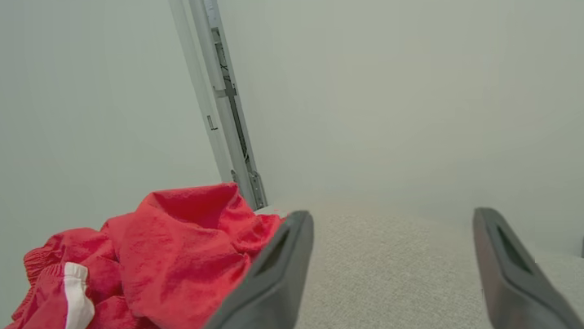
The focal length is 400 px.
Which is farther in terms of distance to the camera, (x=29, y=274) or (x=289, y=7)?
(x=289, y=7)

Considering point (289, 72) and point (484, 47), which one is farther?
point (289, 72)

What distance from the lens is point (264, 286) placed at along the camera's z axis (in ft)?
0.29

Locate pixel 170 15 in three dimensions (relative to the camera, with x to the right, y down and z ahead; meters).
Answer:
(-0.254, -0.322, 0.958)

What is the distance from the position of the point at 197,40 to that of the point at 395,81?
0.57 metres

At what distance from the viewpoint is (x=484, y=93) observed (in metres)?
0.70

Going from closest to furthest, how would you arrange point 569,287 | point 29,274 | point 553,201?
point 569,287, point 29,274, point 553,201

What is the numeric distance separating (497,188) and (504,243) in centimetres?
73.7

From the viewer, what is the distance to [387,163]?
0.94 m

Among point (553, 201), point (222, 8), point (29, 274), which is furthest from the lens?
point (222, 8)

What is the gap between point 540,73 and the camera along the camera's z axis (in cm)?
61.0

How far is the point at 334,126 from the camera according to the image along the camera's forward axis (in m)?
1.04

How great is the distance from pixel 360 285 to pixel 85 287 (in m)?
0.24

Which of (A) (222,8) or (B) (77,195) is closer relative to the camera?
(B) (77,195)

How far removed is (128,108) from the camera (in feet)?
3.01

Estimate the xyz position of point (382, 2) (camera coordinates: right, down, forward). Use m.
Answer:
(0.184, -0.330, 0.814)

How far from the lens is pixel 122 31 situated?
2.949 ft

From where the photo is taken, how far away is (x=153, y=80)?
945mm

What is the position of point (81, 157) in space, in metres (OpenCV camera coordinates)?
(-0.398, -0.012, 0.875)

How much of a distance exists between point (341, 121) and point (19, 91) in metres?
0.63

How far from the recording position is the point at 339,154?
1063 millimetres

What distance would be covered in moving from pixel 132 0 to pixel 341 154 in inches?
22.03

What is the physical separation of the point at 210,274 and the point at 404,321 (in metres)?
0.18
